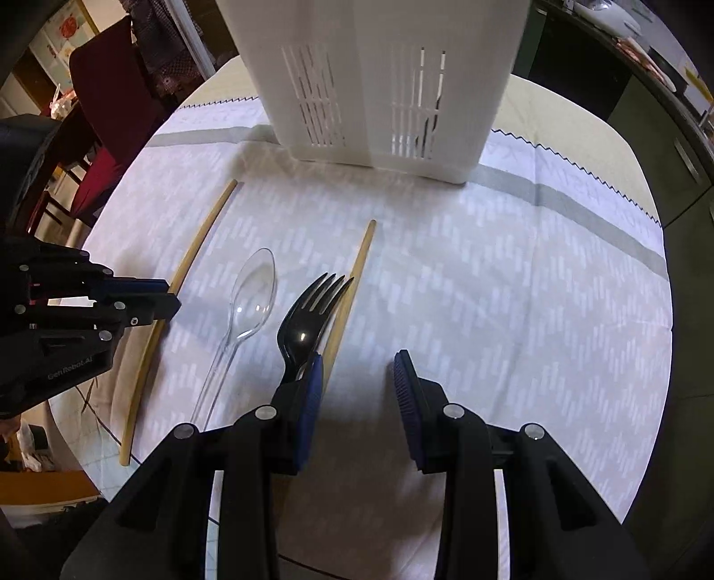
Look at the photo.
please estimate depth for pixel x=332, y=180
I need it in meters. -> Around 0.166 meters.
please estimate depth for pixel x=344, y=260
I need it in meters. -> Around 0.149 meters.
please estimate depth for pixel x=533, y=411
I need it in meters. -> Around 0.113 meters.
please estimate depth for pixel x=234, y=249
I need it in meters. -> Around 0.159 meters.
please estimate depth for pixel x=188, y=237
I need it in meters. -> Around 0.168 meters.
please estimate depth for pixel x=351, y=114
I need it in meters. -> Around 0.125 meters.
